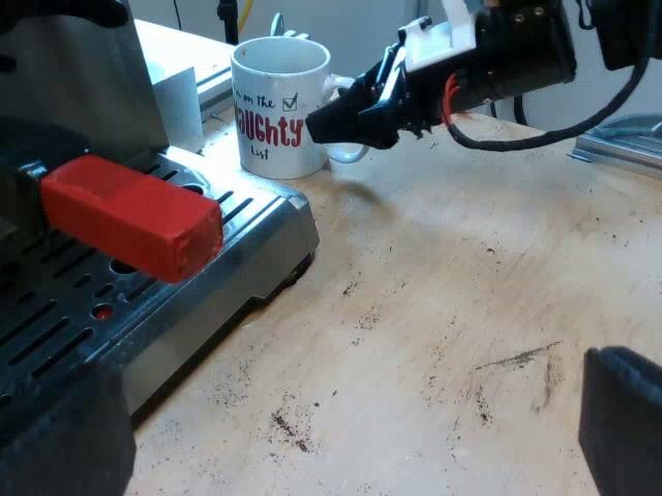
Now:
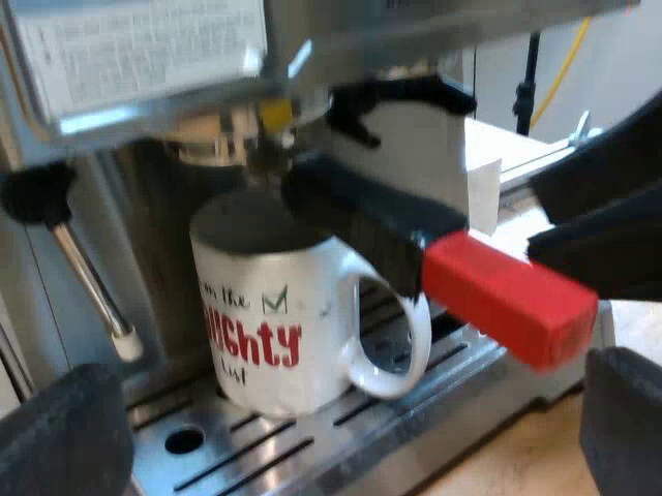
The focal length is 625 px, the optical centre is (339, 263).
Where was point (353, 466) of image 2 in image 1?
hidden
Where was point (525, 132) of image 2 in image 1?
[234, 36]
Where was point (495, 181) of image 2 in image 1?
[192, 91]
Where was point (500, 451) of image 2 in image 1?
[225, 355]
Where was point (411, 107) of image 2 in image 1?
[65, 19]
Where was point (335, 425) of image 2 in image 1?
[37, 376]
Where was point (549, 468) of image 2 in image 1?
[270, 359]
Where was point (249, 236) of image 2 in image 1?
out of view
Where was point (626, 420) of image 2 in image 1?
on the gripper
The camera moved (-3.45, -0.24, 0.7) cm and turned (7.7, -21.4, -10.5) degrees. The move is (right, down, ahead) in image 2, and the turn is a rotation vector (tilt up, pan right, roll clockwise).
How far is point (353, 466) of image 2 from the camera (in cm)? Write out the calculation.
In image 1: hidden, so can't triangulate
Depth: about 29.1 cm
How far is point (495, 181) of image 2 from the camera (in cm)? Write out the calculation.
In image 1: (192, 91)
Lens distortion: small
Without the rotation = (192, 91) rotated by (-7.7, 21.4, 10.5) degrees = (454, 178)
Disparity in x = 454 - 495 = -41 px
Pixels from centre = 454 - 339 = 115 px
Depth = (focal length * move right - pixels from centre * move ahead) / disparity = (625 * (-3.45) - 115 * 0.7) / (-41) = (-2156.25 - 80.5) / (-41) = -2236.75 / (-41) = 54.6 cm
